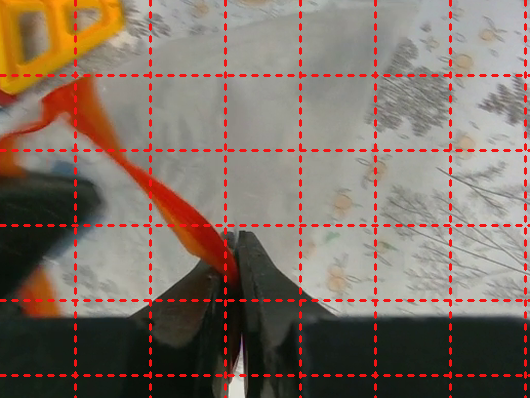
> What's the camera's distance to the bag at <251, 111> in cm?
approx. 36.2 cm
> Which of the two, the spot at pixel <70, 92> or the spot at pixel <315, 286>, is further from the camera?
the spot at pixel <70, 92>
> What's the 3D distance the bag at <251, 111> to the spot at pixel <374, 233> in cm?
approx. 13.7 cm
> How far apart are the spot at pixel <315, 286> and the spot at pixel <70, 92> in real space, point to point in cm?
approx. 29.0 cm
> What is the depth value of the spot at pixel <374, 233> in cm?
approx. 32.8 cm
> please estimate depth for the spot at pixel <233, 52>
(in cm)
approx. 37.0 cm
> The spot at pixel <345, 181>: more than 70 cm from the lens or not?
no
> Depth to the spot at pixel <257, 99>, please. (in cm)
approx. 36.1 cm
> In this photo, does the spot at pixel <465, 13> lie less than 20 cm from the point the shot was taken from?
no
